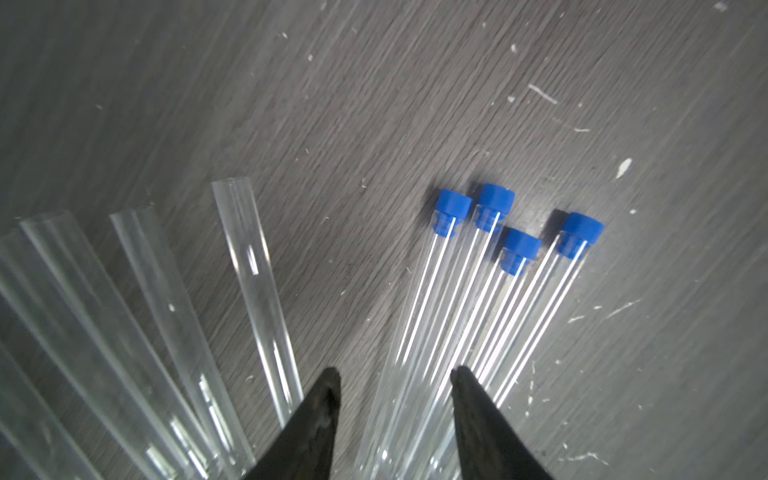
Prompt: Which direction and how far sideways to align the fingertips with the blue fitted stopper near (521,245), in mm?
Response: right 66

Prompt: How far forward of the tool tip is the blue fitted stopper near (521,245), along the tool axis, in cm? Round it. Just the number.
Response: 5

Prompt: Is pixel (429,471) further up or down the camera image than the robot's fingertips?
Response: down

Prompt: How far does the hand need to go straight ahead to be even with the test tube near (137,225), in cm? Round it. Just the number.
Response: 6

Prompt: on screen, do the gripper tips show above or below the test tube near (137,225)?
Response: below

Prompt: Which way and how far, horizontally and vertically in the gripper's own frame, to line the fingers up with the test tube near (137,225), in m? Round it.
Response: left 0.12 / up 0.03

